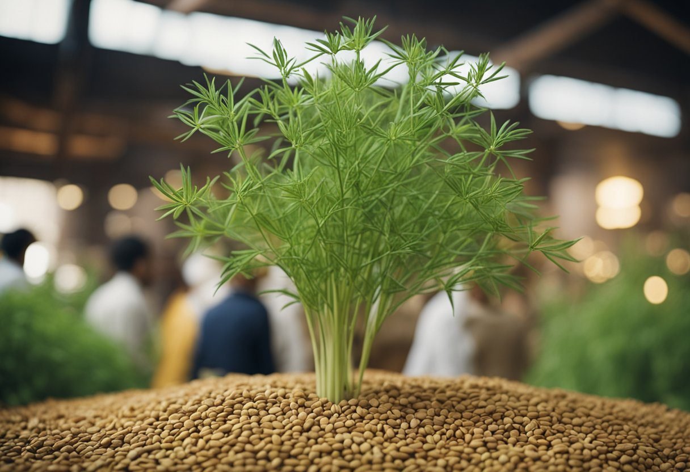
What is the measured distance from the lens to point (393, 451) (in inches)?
36.0

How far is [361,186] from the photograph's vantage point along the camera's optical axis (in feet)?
3.42

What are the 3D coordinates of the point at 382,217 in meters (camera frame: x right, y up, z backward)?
(0.07, 0.04, -1.09)

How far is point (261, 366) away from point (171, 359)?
0.55m

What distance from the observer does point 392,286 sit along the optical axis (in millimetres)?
1108

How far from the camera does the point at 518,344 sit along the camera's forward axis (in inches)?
96.5

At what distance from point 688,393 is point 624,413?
2.84ft

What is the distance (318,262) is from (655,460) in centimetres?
71

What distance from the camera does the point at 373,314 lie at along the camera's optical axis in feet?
4.07

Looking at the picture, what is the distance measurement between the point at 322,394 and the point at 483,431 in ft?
1.04

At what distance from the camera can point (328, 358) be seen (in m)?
1.12

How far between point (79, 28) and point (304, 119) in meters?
3.73

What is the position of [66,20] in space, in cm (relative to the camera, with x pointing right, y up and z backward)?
(-209, 162, -421)

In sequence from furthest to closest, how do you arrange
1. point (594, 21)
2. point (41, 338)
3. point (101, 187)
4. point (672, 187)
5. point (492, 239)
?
point (672, 187) > point (101, 187) > point (594, 21) > point (41, 338) > point (492, 239)

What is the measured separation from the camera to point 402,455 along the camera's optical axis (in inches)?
35.9

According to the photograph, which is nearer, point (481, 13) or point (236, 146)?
point (236, 146)

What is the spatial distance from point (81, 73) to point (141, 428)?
157 inches

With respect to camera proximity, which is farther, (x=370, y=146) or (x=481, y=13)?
(x=481, y=13)

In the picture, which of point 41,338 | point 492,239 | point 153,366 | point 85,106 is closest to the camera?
point 492,239

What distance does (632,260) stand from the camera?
9.74ft

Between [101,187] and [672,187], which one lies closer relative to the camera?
[101,187]

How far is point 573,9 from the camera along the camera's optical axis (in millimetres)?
4535

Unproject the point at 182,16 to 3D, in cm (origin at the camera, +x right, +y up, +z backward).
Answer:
(-111, 150, -382)
